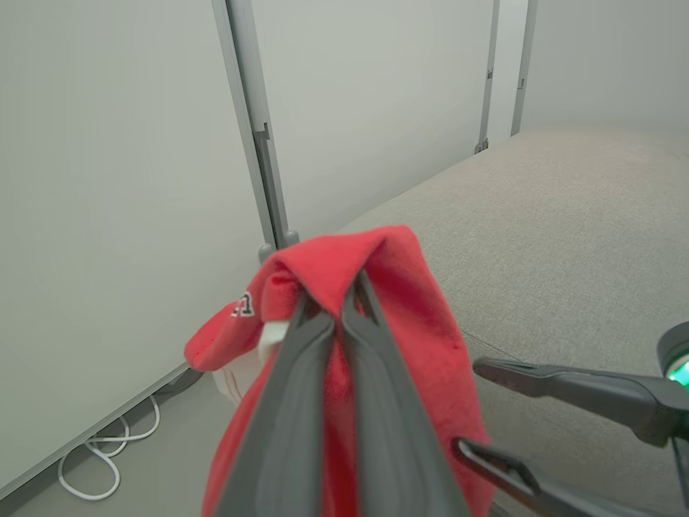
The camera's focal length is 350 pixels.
distance camera to the point at (x=30, y=52) - 16.6 inches.
the point at (x=598, y=28)–the point at (x=30, y=52) distance - 56.3 inches.
the point at (x=566, y=73) vs the point at (x=560, y=143) closest - The point at (x=560, y=143).
